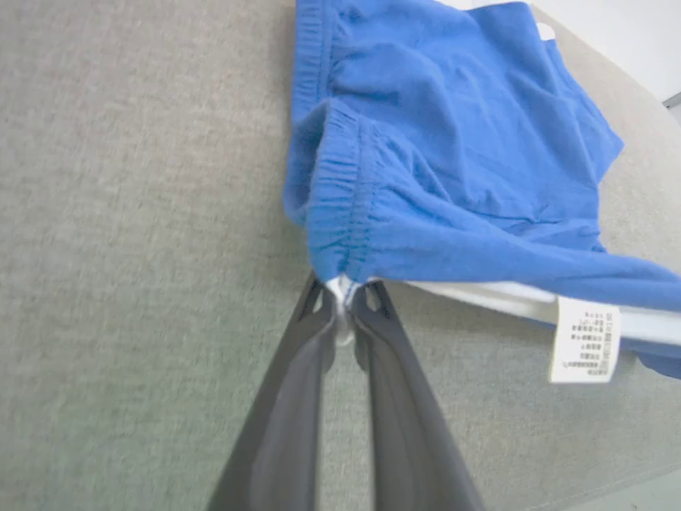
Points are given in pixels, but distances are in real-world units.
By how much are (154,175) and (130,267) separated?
0.038 meters

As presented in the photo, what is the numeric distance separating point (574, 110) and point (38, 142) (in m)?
0.340

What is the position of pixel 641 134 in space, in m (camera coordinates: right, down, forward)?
(0.320, -0.128, 0.361)

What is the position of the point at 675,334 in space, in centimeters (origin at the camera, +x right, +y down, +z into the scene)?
(14.3, 3.4, 14.7)

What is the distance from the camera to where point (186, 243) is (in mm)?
137

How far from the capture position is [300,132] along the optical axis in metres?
0.153

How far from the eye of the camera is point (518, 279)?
12.8 centimetres

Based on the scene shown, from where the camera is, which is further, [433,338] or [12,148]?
[433,338]

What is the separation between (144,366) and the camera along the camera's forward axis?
0.126m

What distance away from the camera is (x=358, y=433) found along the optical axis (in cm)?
15.9

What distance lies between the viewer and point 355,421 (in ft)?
0.521

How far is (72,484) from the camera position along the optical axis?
4.44 inches

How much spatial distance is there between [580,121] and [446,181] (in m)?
0.177

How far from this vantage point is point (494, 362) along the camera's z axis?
19.8cm

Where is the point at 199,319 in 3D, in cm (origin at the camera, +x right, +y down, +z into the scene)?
(-5.6, 2.5, 13.6)

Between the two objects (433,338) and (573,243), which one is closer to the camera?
(433,338)

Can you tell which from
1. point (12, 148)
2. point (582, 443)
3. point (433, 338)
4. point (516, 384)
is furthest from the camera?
point (582, 443)

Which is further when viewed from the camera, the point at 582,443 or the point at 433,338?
the point at 582,443

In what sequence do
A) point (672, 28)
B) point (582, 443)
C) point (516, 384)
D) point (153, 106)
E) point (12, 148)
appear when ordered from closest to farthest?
1. point (12, 148)
2. point (153, 106)
3. point (516, 384)
4. point (582, 443)
5. point (672, 28)

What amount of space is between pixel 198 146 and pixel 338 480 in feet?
0.513

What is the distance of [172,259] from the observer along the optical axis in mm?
134

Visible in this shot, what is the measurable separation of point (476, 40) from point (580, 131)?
0.103 metres

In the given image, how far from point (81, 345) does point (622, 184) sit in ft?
1.353
